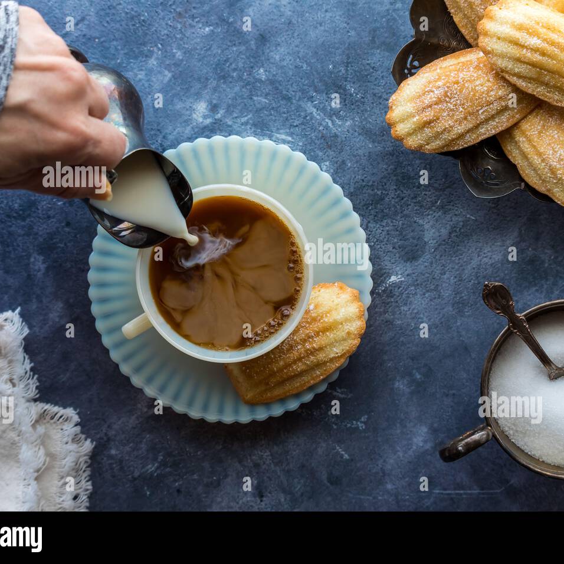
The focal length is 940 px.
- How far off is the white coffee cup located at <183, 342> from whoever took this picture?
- 0.46 m
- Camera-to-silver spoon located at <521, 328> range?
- 0.48 m
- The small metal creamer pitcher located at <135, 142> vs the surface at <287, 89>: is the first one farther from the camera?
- no
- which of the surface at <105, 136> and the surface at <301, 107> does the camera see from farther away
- the surface at <301, 107>
